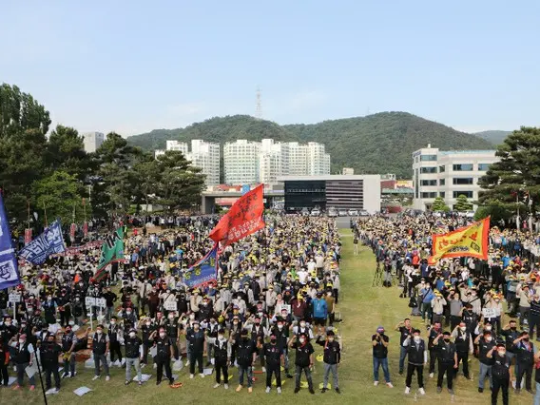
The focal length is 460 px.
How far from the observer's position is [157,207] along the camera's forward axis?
207 feet

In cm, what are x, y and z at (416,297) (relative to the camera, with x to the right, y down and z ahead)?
(519, 335, 1638)

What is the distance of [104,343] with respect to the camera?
10889 millimetres

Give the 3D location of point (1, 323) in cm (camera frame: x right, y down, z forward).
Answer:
(-687, 310, 1168)

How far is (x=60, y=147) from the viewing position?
4060 cm

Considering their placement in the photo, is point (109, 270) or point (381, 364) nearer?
point (381, 364)

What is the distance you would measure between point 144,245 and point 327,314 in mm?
16358

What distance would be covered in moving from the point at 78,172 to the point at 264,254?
24.4 meters

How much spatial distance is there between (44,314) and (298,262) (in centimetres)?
1017

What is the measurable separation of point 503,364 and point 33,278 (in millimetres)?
16109

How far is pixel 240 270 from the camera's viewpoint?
19.8 m

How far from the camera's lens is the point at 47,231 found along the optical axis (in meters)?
17.4

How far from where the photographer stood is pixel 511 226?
43348 mm

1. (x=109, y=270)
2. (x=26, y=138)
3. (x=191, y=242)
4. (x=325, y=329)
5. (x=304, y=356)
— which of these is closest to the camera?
(x=304, y=356)

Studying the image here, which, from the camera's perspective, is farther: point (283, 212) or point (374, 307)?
point (283, 212)

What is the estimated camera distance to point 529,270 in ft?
67.5

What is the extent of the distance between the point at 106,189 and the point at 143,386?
39051 mm

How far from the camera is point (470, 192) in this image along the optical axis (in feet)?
246

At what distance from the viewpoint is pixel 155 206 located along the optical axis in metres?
60.2

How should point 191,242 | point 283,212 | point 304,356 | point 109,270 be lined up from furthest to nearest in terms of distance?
point 283,212 > point 191,242 > point 109,270 > point 304,356

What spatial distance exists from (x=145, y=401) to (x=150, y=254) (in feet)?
60.6

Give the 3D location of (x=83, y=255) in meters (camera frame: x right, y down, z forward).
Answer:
(-10.04, 2.84, 24.59)
